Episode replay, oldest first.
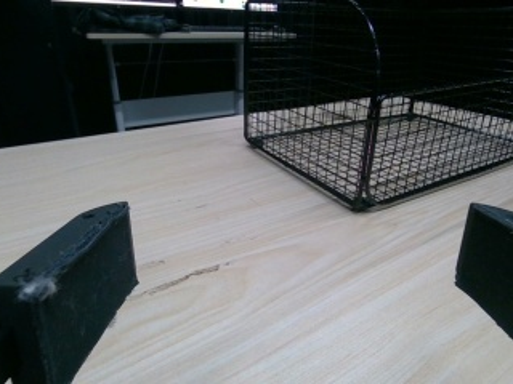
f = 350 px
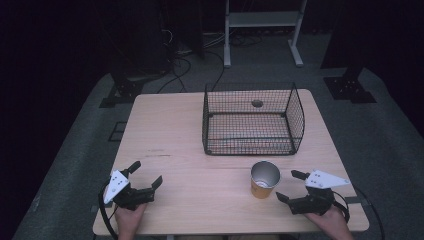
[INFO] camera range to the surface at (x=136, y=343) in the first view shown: 17.9 centimeters
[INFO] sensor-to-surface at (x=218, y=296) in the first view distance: 21.0 centimeters
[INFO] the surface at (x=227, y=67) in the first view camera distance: 223.3 centimeters
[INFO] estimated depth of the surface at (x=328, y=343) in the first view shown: 17.9 centimeters
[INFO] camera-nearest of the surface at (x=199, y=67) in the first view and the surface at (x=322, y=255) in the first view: the surface at (x=322, y=255) in the first view
